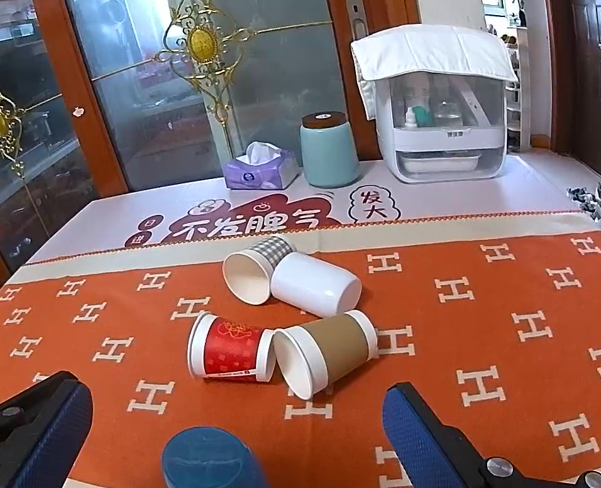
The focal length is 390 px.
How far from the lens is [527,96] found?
9.149 feet

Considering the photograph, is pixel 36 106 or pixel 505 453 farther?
pixel 36 106

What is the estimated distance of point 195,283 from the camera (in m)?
0.570

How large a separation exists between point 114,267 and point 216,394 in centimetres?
38.6

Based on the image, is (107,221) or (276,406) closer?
(276,406)

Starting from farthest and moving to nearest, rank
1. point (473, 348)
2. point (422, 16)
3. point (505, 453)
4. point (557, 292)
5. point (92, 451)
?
point (422, 16) → point (557, 292) → point (473, 348) → point (92, 451) → point (505, 453)

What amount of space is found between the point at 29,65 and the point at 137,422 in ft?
3.826

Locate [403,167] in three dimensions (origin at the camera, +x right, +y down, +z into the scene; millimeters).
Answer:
(211, -156, 757)

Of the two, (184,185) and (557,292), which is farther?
(184,185)

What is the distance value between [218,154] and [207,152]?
0.029 meters

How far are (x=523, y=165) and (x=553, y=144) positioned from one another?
2.875m

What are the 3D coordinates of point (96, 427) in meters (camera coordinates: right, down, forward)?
(-0.223, 0.204, 0.351)

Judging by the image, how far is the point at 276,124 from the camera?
0.956 meters

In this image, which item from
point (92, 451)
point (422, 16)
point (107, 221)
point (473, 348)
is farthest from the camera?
point (107, 221)

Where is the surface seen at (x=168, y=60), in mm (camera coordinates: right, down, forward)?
(-302, -460, 833)

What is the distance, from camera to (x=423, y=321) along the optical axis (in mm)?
440

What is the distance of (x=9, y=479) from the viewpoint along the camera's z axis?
0.171ft

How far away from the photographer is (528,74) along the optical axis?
266.4cm

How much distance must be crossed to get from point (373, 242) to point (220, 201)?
1.229 ft

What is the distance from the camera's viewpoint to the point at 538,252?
1.707ft

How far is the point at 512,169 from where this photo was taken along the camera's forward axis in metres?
0.783

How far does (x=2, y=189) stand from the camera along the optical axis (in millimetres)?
1079

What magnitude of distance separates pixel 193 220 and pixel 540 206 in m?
0.695
